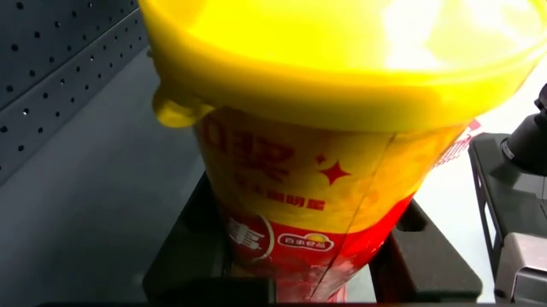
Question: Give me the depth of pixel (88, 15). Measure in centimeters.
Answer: 31.1 centimeters

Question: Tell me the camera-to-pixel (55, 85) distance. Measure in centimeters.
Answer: 28.6 centimeters

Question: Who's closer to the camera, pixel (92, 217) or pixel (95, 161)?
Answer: Pixel (92, 217)

